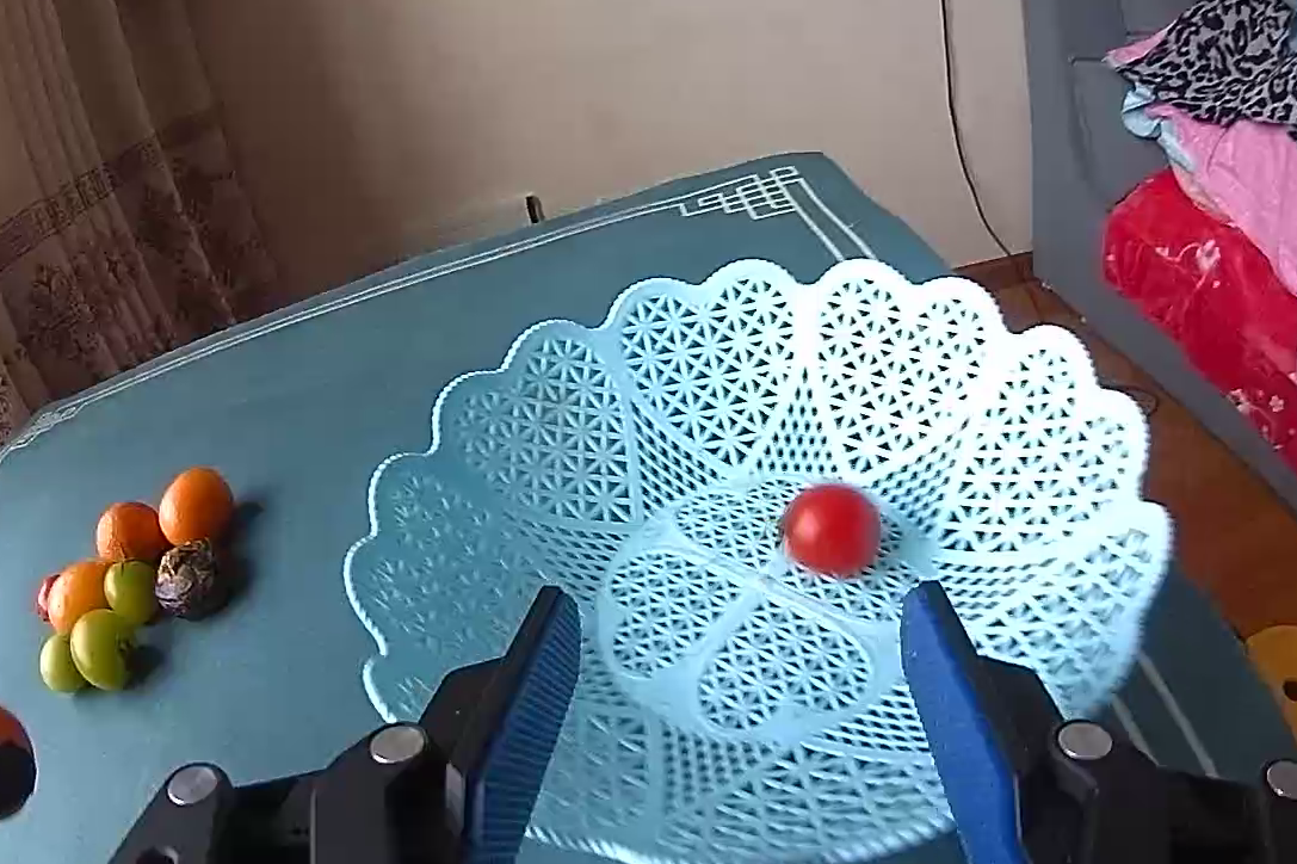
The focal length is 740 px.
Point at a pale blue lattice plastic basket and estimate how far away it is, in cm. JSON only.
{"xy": [630, 461], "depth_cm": 26.2}
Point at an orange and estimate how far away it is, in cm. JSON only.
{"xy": [193, 510], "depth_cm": 26.3}
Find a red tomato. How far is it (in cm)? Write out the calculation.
Pixel: (829, 526)
Endpoints: (782, 530), (881, 530)
Apparent size = 881 - 782 = 99 px
Actual size ≈ 2.9 cm
Distance from the camera = focal length * actual size / apparent size = 740 * 2.9 / 99 = 21.7 cm
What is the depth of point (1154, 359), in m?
1.311
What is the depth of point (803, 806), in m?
0.137
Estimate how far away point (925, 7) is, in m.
1.351
